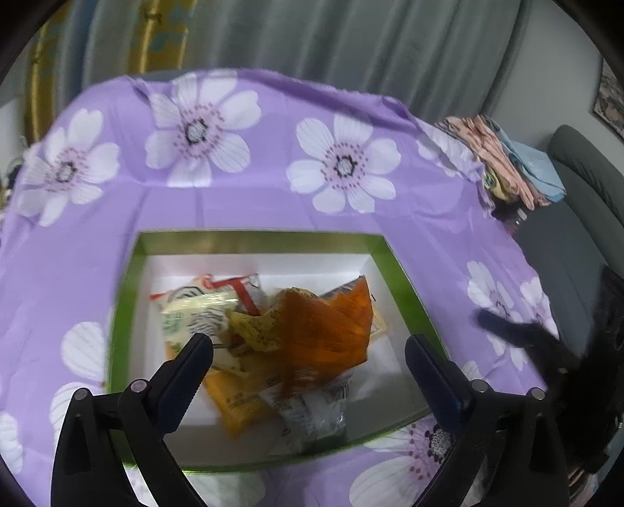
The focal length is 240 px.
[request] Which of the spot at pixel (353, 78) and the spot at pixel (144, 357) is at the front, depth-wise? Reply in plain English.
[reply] The spot at pixel (144, 357) is closest.
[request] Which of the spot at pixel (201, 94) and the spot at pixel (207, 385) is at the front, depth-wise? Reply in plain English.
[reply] The spot at pixel (207, 385) is closest.
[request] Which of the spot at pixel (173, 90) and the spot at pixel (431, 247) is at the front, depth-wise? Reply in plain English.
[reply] The spot at pixel (173, 90) is closest.
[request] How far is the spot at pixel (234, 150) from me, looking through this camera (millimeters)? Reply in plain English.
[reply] It's about 387 millimeters away.
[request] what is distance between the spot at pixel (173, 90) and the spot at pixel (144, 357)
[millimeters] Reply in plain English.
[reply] ~402 millimeters
